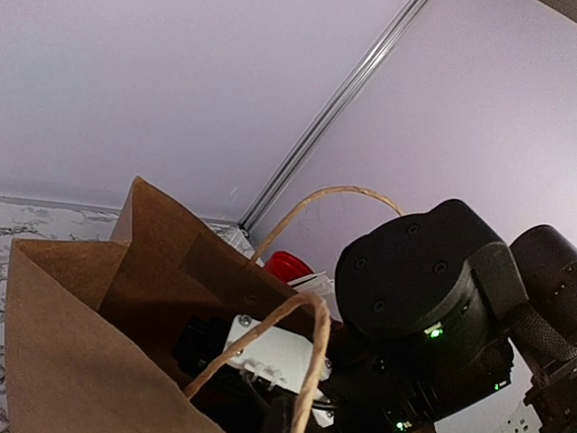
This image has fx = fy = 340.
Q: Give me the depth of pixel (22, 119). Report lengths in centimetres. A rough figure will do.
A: 42 centimetres
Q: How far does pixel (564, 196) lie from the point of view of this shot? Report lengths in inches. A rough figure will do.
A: 20 inches
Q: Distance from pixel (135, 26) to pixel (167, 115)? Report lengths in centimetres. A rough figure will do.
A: 19 centimetres
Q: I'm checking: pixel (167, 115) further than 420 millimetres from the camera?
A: yep
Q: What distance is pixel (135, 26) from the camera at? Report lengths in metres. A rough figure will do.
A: 0.45 metres
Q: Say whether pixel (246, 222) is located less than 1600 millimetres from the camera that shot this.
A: yep
